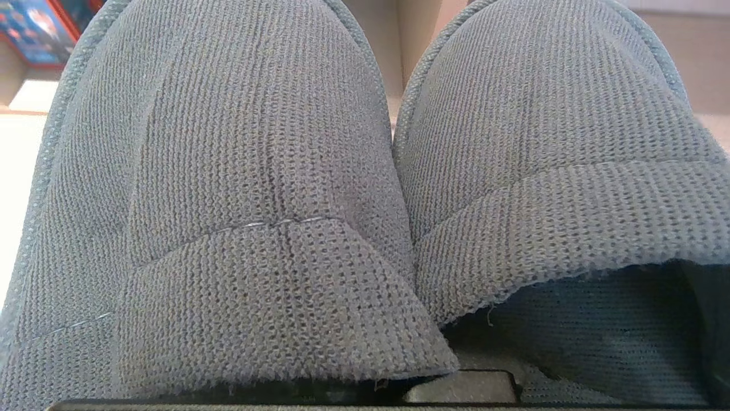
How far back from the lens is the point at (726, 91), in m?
1.029 m
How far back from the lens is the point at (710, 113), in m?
0.991 m
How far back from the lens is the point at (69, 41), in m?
0.701 m
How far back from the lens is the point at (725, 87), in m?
1.034 m
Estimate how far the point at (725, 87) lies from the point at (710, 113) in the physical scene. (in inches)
4.9 in
